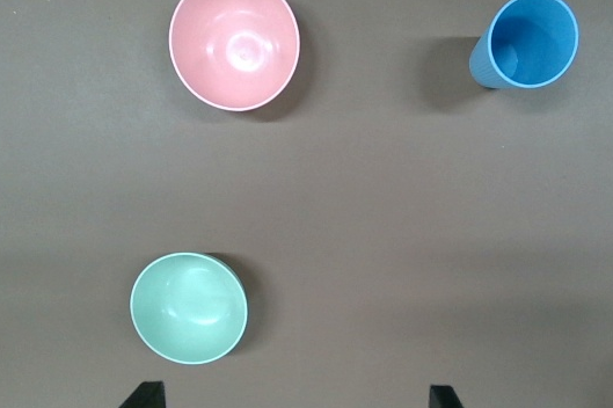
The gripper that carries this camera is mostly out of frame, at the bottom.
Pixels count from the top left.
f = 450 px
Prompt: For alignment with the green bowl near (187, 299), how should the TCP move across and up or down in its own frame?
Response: 16.8 centimetres to the left; 7.3 centimetres down

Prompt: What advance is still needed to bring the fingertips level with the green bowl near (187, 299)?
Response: ~40.0 centimetres

